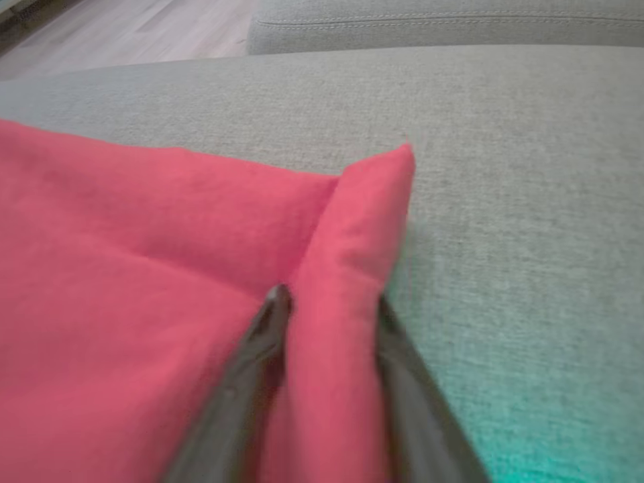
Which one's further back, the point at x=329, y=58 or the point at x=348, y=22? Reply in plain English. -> The point at x=348, y=22 is further away.
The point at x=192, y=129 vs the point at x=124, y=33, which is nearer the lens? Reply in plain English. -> The point at x=192, y=129 is closest.
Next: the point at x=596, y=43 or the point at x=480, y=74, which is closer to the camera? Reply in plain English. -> The point at x=480, y=74 is closer to the camera.
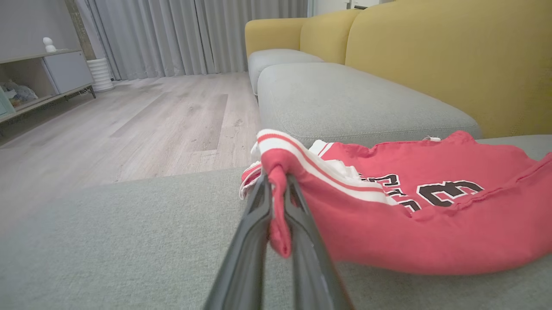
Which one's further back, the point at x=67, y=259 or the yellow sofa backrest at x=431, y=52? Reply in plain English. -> The yellow sofa backrest at x=431, y=52 is further away.
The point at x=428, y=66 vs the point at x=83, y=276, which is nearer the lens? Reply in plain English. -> The point at x=83, y=276 is closest.
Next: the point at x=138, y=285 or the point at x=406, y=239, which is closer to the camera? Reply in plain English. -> The point at x=406, y=239 is closer to the camera.
